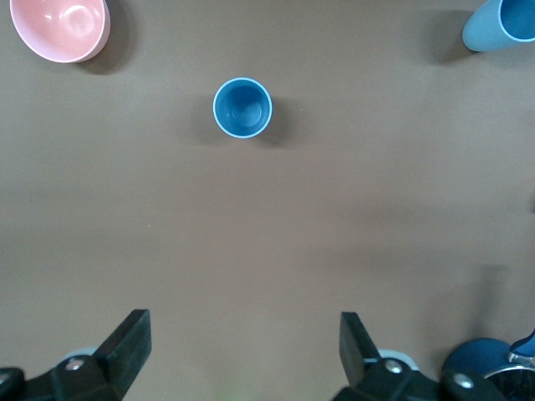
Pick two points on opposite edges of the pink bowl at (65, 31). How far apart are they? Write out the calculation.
Real span ~ 12.7 cm
Opposite edges: (17, 31), (109, 31)
Span in the image = 109 - 17 = 92 px
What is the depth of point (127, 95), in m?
0.534
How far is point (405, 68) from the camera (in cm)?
51.3
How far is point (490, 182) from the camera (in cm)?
54.9
